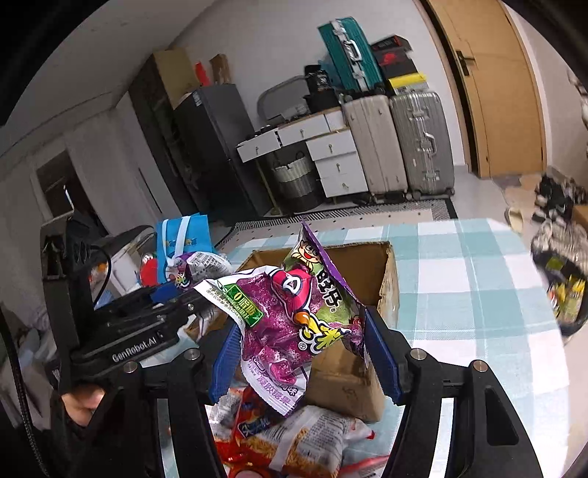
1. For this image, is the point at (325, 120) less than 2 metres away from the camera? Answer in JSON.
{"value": true}
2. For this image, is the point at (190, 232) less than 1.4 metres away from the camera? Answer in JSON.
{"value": true}
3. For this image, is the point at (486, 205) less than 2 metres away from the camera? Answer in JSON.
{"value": true}
